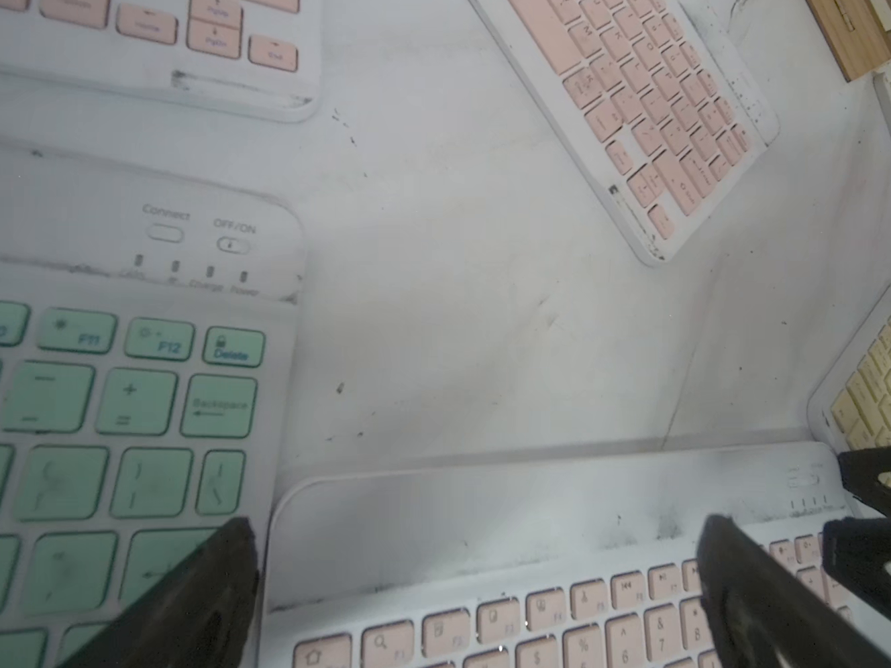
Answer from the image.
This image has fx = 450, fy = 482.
Is the yellow keypad @ (885, 408) beyond where the jaws end up after a 7 inches advance along their pointing direction?
(a) Yes
(b) No
Answer: b
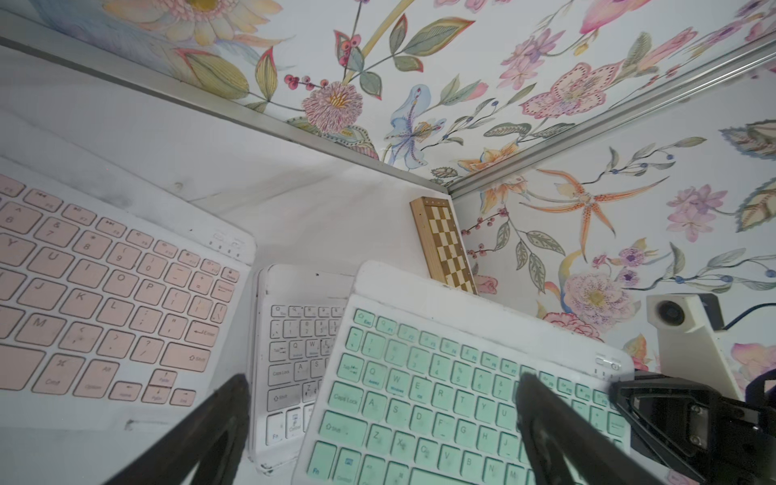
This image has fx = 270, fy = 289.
Is the mint keyboard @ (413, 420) beyond where the jaws end up after a 3.3 inches advance along their pointing direction?
(a) Yes
(b) No
Answer: b
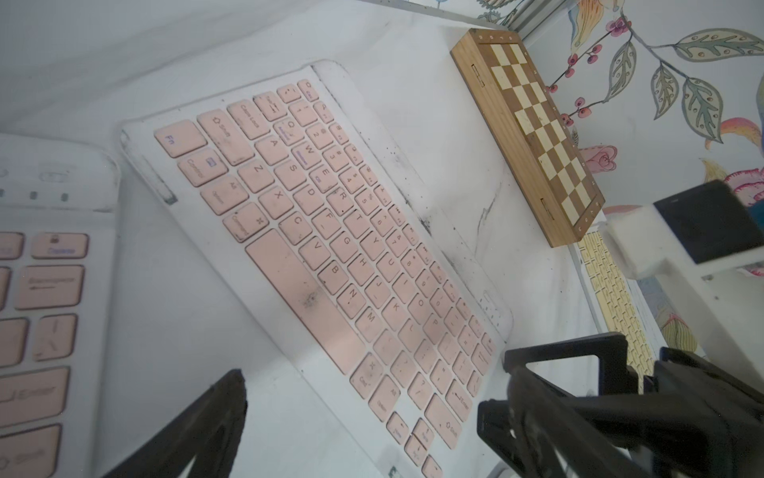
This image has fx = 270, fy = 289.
Is the wooden chessboard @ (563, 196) beyond where the jaws end up after a 6 inches advance along their pointing direction?
(a) Yes
(b) No
Answer: a
